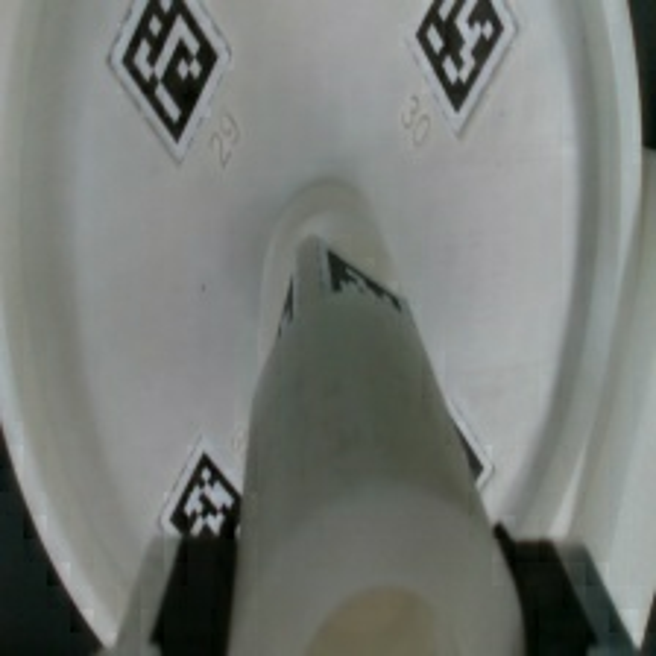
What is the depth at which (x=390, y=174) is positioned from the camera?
148mm

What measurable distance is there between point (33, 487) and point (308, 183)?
0.099 metres

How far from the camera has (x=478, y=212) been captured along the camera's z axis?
6.02 inches

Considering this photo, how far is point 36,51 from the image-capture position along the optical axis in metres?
0.128

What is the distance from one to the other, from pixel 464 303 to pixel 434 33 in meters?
0.051

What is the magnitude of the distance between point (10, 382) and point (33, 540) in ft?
0.153

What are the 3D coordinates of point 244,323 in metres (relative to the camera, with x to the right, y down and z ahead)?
(-0.029, 0.000, 0.153)

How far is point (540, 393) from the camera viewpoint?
0.550 ft

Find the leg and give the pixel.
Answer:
(352, 440)

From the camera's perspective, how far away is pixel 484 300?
15.9cm

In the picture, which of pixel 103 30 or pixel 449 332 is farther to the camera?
pixel 449 332

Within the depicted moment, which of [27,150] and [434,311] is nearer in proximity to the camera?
[27,150]

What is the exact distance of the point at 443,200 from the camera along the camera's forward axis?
151 mm

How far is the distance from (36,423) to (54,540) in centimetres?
2.2

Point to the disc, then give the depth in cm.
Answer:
[177,294], 14.8 cm

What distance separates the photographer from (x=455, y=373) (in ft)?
0.538

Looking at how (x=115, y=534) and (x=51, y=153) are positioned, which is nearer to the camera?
(x=51, y=153)

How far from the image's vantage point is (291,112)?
0.463 feet

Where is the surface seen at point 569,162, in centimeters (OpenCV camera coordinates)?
(7.7, -2.9, 15.2)
